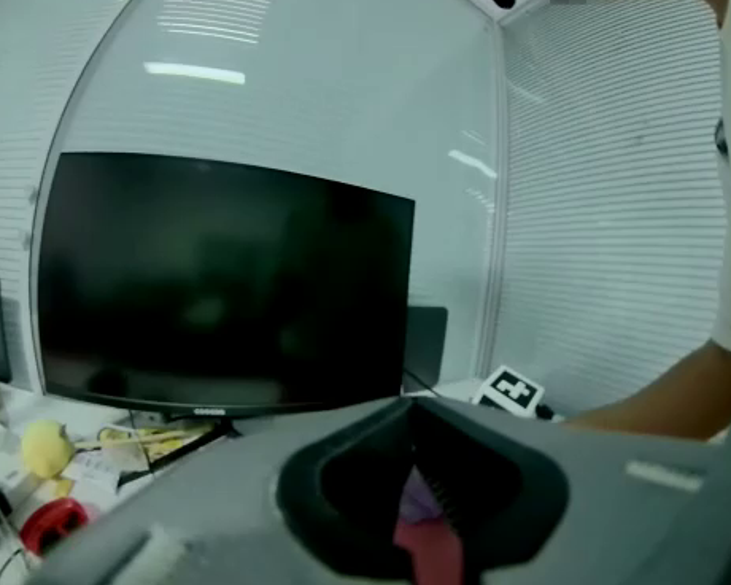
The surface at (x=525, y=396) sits 23 cm from the camera.
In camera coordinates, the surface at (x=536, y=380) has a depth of 63 cm.
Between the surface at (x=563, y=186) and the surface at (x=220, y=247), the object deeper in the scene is the surface at (x=563, y=186).
